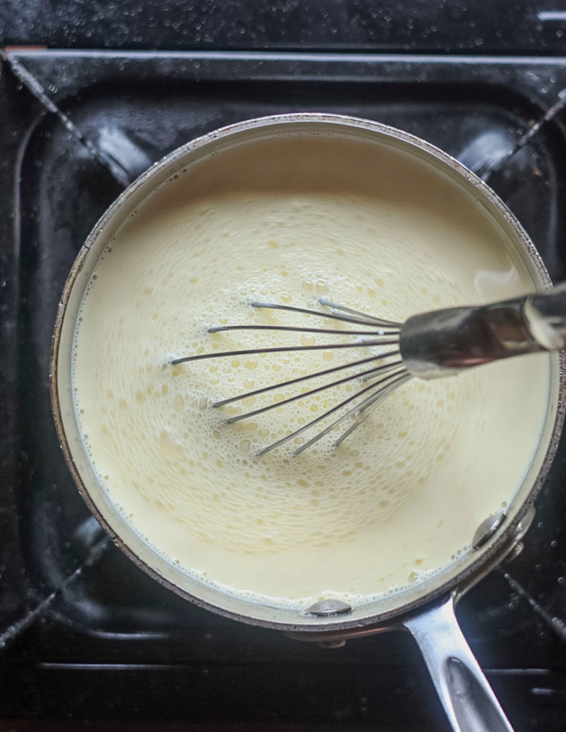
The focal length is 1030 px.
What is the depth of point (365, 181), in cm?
36.7
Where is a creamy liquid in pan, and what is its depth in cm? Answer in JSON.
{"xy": [296, 261], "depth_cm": 36.8}
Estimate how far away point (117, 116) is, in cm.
40.8
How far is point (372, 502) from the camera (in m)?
0.368
